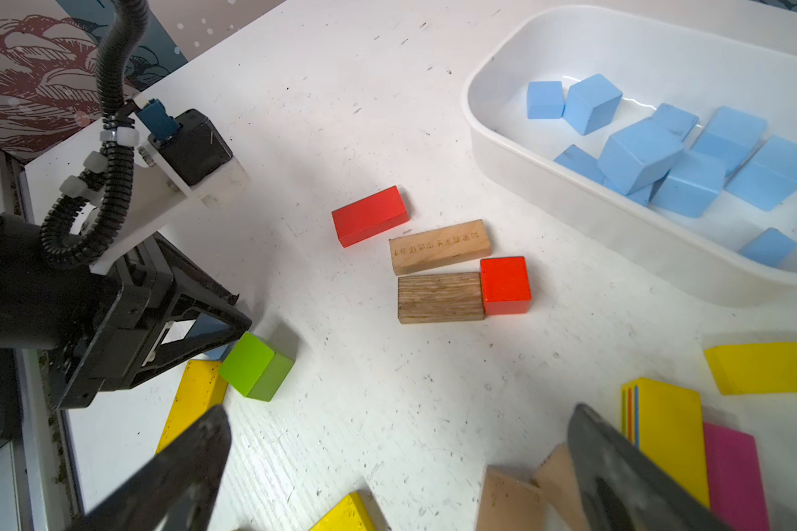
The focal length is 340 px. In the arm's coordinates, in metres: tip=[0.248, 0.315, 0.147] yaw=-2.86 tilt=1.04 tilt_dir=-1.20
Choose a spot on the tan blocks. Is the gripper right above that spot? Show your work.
Tan blocks: pixel (508, 505)
Spot straight below the gripper: (433, 444)
Error right in the picture ≈ 0.037 m
Error up in the picture ≈ -0.025 m
Picture right, in the arm's axes = (cos(yaw), sin(yaw)) = (cos(-2.86), sin(-2.86)) = (-0.961, -0.278)
Picture up, in the arm's axes = (-sin(yaw), cos(yaw)) = (0.278, -0.961)
Move = error right × picture right + error up × picture up = 0.037 × (-0.961, -0.278) + (-0.025) × (0.278, -0.961) = (-0.043, 0.014) m
Goal = tip + move = (0.248, 0.315) + (-0.043, 0.014) = (0.205, 0.329) m
Length of the move = √((-0.043)² + 0.014²) = 0.045 m
Lined up (within 0.02 m)? 0.045 ≥ 0.02, so no
